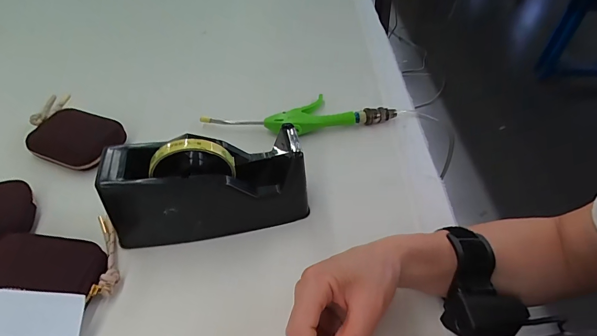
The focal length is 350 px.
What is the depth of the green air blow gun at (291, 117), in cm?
51.2
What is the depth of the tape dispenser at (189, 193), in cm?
36.4
